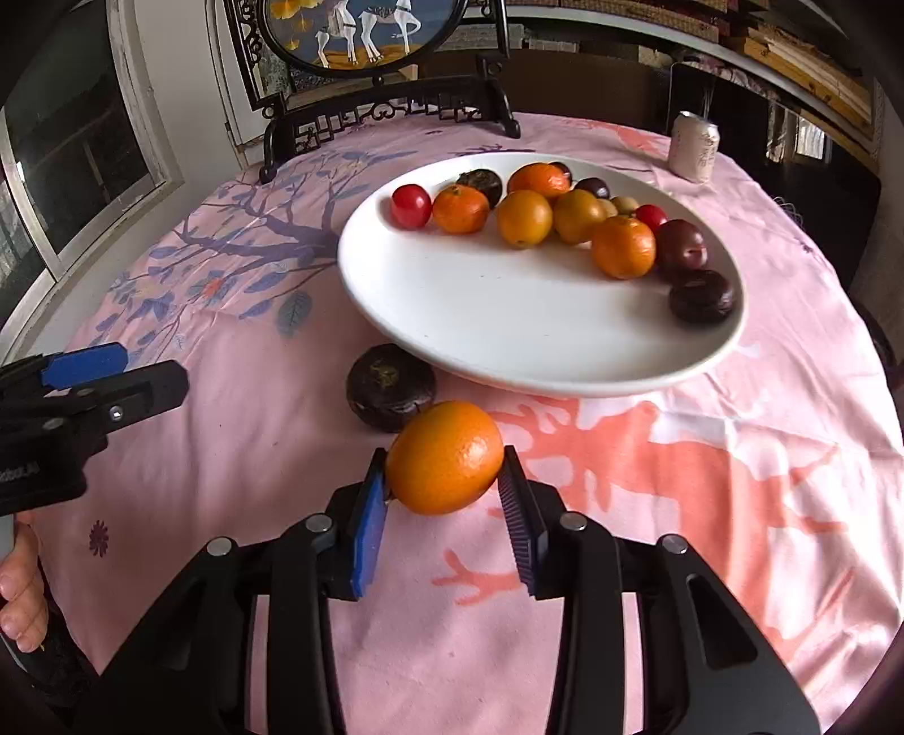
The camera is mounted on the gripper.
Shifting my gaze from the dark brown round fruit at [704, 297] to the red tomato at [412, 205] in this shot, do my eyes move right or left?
left
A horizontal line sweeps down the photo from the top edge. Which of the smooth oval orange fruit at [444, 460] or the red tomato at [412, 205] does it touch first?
the red tomato
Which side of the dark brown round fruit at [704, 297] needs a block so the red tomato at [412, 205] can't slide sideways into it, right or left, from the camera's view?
left
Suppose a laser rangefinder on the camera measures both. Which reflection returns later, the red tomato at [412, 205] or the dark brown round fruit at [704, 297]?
the red tomato
